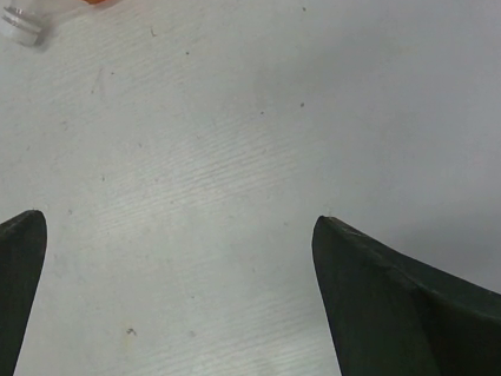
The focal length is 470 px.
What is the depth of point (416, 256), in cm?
29.0
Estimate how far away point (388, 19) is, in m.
0.31
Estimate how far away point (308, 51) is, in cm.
31.8
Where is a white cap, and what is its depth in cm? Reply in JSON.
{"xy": [14, 26], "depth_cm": 34.9}
